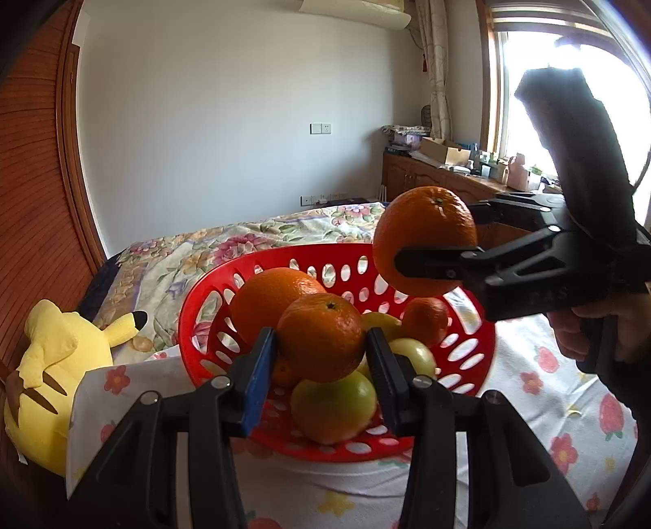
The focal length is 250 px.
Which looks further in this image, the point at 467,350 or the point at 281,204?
the point at 281,204

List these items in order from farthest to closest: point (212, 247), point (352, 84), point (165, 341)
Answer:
point (352, 84) → point (212, 247) → point (165, 341)

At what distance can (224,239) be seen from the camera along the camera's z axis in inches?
41.13

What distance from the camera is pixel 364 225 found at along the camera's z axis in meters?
1.18

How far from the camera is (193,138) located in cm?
141.6

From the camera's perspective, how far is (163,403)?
0.204ft

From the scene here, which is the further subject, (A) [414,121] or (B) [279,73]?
(A) [414,121]

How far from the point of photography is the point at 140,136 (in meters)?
1.23

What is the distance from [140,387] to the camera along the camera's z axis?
0.20m

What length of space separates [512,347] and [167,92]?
2.08 meters

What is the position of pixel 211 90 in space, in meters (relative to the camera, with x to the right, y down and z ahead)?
(-0.775, -1.237, 1.275)

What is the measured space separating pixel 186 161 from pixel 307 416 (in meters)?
1.89

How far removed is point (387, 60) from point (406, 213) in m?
2.26

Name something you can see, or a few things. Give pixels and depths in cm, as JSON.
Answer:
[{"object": "small orange", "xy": [322, 338], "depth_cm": 10.6}, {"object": "red basket", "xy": [204, 301], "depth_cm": 19.2}]

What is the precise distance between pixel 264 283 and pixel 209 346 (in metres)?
0.07

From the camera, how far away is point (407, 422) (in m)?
0.06

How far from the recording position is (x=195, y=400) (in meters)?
0.06

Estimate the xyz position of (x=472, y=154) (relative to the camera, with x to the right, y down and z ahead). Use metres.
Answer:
(1.059, -0.820, 1.411)
